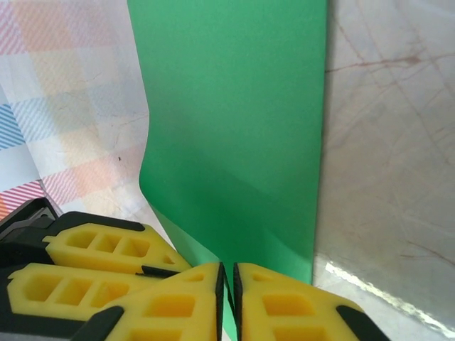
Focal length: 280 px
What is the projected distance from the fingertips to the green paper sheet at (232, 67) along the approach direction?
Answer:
29 millimeters.
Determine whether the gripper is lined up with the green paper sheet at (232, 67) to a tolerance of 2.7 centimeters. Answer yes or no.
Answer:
No.
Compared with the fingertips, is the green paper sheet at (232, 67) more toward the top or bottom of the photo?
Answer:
Top.
